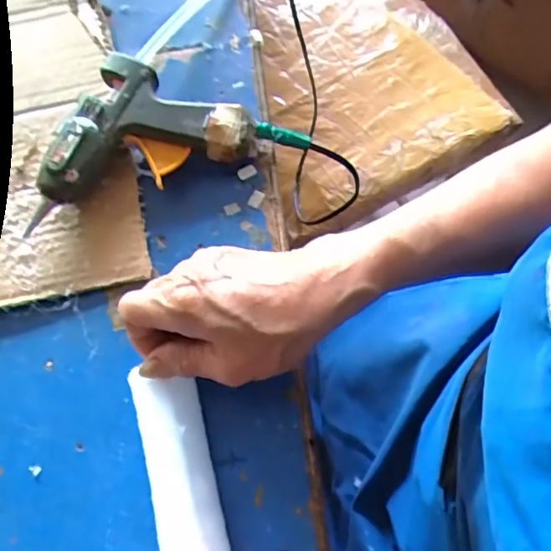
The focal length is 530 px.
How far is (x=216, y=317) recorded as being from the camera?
0.250 meters

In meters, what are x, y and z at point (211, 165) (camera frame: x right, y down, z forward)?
(-0.043, -0.073, 0.353)

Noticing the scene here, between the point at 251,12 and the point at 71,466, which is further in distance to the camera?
the point at 251,12

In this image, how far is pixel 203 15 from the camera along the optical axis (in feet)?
1.354

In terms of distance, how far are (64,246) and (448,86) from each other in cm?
48.6

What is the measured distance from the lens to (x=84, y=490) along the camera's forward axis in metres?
0.293

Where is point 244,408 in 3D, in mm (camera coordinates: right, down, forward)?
(-18, 75, 298)

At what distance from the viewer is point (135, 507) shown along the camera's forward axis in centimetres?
28.7

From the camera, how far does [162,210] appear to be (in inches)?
13.66

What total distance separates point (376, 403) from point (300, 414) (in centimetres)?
11.7

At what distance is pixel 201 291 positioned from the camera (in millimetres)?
255

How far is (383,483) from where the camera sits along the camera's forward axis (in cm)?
36.5

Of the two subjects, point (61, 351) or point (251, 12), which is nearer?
point (61, 351)

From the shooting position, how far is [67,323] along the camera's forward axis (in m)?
0.328

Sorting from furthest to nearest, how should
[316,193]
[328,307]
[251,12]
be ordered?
[316,193] > [251,12] > [328,307]

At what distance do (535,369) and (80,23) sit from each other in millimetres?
401

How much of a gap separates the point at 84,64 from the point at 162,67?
5.7 cm

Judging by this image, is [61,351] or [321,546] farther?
[61,351]

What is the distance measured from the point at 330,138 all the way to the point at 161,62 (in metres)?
0.270

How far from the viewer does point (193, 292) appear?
254 mm

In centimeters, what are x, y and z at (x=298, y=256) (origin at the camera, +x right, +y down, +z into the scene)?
(1.2, -1.0, 28.2)

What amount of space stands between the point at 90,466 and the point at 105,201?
0.166 m

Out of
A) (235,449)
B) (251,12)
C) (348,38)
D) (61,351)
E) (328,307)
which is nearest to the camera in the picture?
(328,307)
